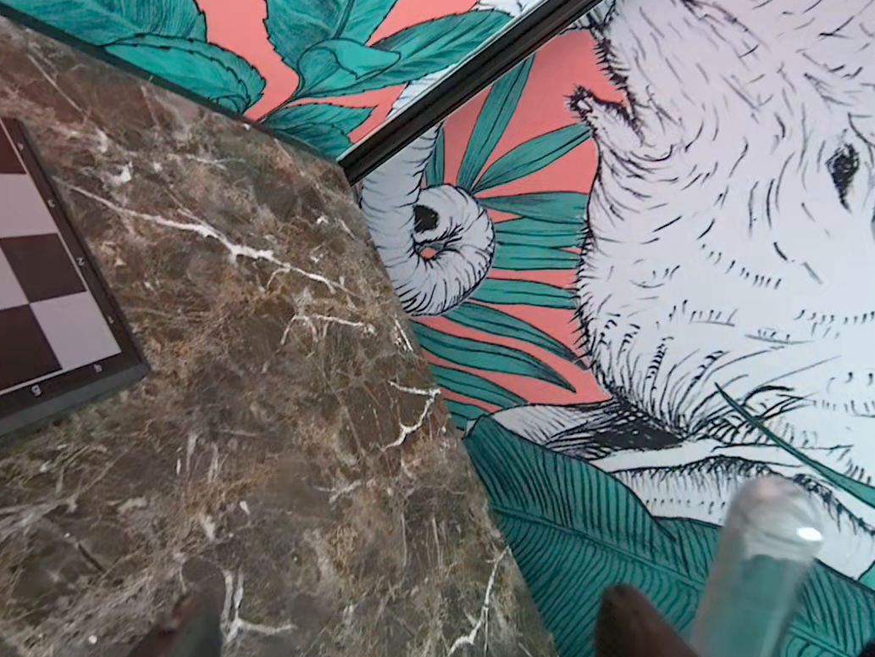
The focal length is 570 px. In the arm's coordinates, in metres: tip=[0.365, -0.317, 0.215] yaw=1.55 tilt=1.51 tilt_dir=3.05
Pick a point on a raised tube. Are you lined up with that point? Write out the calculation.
Raised tube: pixel (753, 587)
Where the gripper would land if lowered vertically: below the picture
Gap right in the picture ≈ 0.027 m
Gap up in the picture ≈ -0.001 m
Picture right, in the arm's axes = (cos(yaw), sin(yaw)) = (cos(1.55), sin(1.55)) = (0.021, 1.000)
Picture up, in the arm's axes = (-sin(yaw), cos(yaw)) = (-1.000, 0.021)
Move = gap right · picture right + gap up · picture up = 0.027 · (0.021, 1.000) + (-0.001) · (-1.000, 0.021) = (0.002, 0.027) m
Target = tip + move = (0.365, -0.317) + (0.002, 0.027) = (0.367, -0.290) m
Length of the move = √(0.002² + 0.027²) = 0.027 m
Lined up (within 0.02 m)? 0.027 ≥ 0.02, so no
